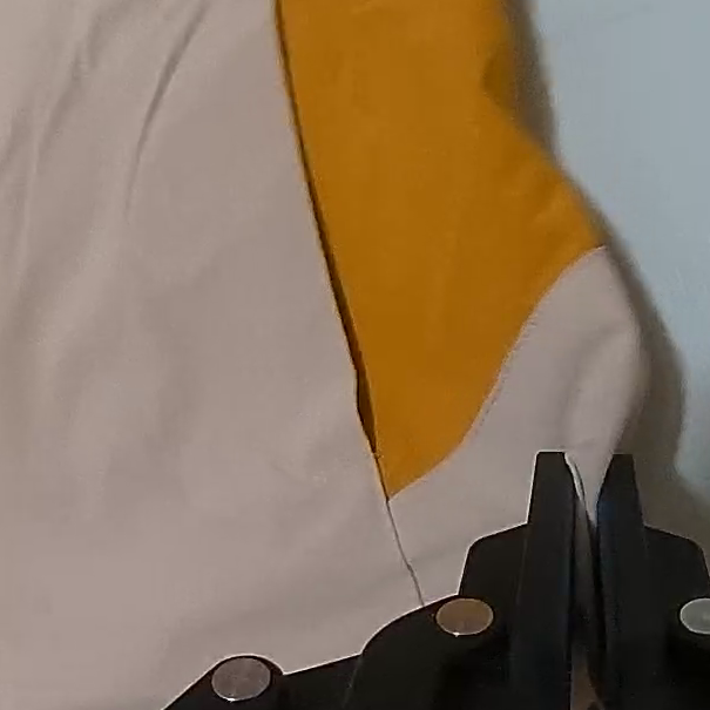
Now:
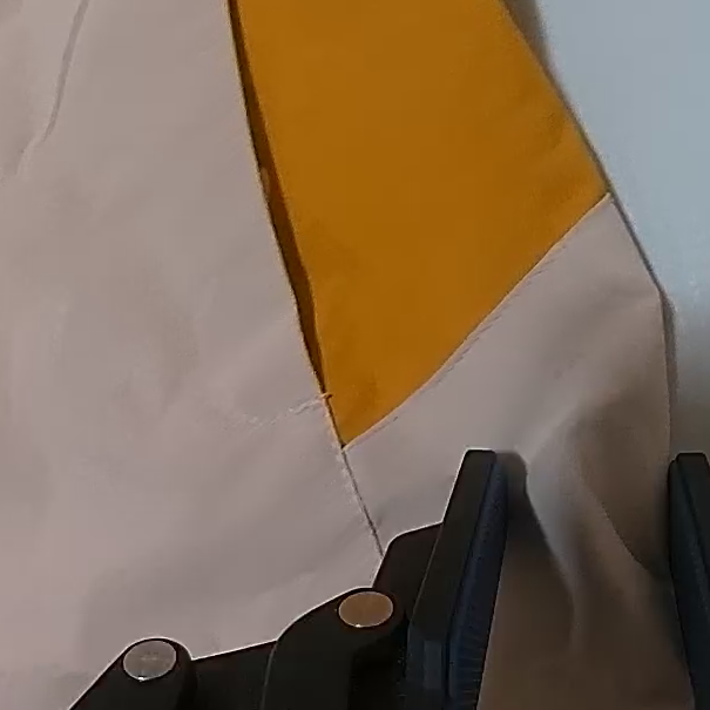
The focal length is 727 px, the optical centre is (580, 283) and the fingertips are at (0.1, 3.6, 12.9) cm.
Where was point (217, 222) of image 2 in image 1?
[286, 300]
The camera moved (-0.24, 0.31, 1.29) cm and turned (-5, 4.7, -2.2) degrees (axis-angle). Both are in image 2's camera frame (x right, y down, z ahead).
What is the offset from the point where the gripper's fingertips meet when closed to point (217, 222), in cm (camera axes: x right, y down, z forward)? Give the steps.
Match in image 1: (286, 300)
Lens distortion: too large to triangulate
Depth ≈ 14.4 cm
Right of the camera ≈ -7.9 cm
Down from the camera ≈ -1.3 cm
Offset = (right, down, depth) − fingertips = (-7.9, -1.3, 14.4) − (0.1, 3.6, 12.9) = (-8.0, -4.9, 1.5) cm
Between the fingers? no
